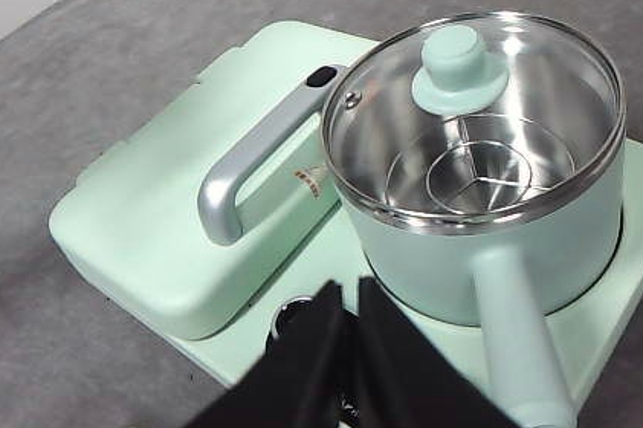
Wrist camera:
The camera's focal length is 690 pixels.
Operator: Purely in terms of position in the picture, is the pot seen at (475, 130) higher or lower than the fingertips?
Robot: The pot seen at (475, 130) is higher in the picture.
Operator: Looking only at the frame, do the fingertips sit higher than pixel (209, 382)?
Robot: Yes.
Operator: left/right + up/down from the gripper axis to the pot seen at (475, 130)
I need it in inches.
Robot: To line the gripper up with the pot seen at (475, 130) in its own frame, it should move 2.7 inches to the right and 2.3 inches down.
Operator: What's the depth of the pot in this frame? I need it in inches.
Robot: By my estimate, the pot is 14.4 inches from the camera.
